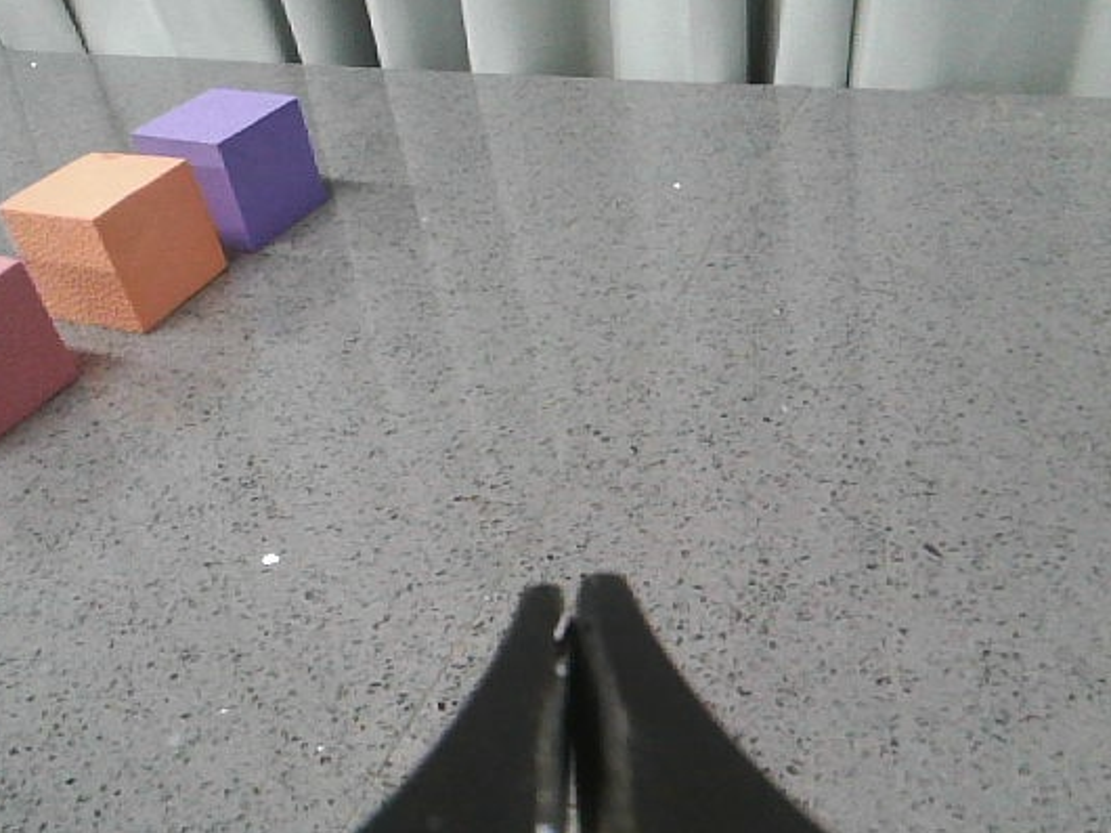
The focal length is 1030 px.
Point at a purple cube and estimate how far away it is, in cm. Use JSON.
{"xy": [244, 139], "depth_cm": 50.6}
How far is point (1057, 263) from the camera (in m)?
0.432
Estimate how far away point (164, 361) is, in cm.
45.5
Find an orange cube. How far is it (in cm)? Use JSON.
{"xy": [118, 242], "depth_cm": 45.4}
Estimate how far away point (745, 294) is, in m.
0.442
